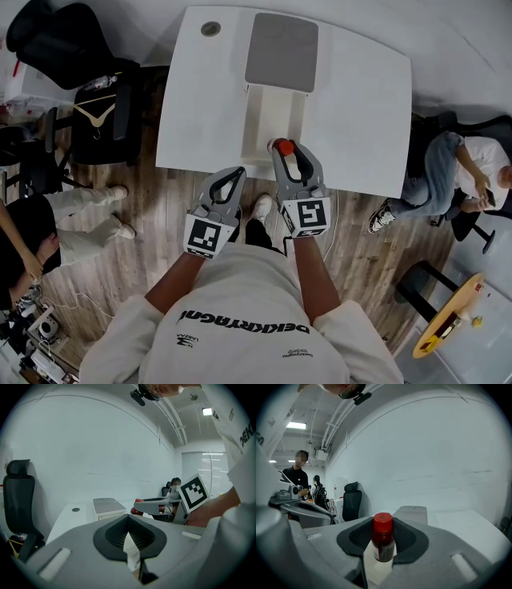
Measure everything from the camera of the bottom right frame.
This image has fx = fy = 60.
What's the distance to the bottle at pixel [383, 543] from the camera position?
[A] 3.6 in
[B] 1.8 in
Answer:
[A] 3.6 in
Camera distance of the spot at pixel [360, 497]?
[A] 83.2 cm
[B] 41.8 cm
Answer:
[A] 83.2 cm
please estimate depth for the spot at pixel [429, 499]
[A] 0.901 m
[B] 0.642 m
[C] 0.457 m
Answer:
[C] 0.457 m
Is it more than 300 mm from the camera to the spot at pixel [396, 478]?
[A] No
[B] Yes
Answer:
[B] Yes
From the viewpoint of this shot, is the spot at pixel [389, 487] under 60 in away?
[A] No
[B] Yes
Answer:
[B] Yes
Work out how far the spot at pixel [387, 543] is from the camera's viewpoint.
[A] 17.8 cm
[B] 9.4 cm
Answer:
[B] 9.4 cm
